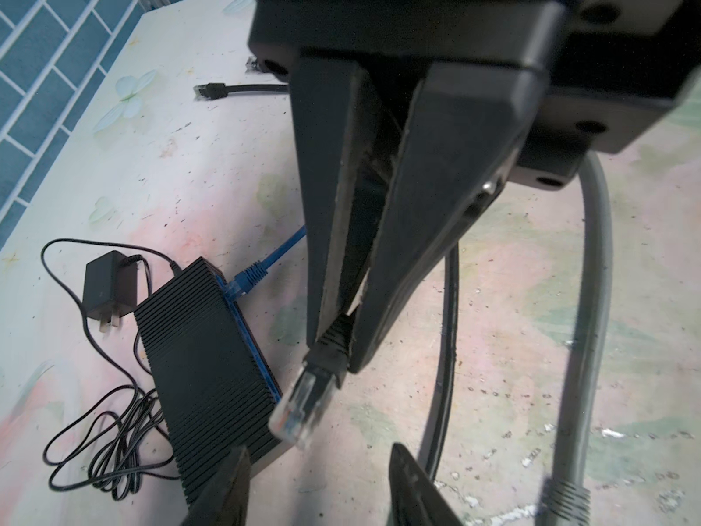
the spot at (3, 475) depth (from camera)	0.199 m
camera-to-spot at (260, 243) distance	0.244 m
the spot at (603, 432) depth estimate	0.152 m
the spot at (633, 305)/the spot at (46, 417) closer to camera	The spot at (633, 305)
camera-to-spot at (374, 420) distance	0.170 m
